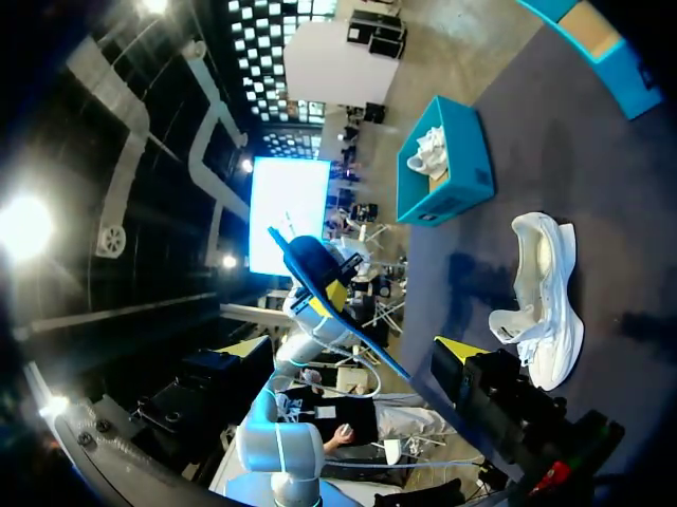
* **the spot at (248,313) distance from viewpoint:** 19.0 feet
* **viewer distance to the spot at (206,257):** 16.4 feet
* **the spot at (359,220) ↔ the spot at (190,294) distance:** 15.1 feet
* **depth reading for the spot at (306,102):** 17.2 feet
